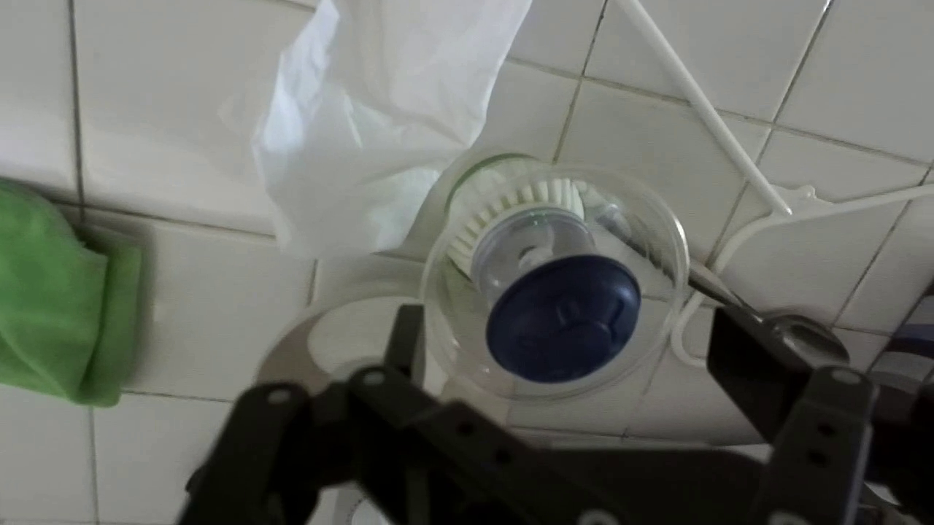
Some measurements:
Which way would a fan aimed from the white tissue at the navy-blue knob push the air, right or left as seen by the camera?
Right
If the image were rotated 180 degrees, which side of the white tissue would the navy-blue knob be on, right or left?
Left
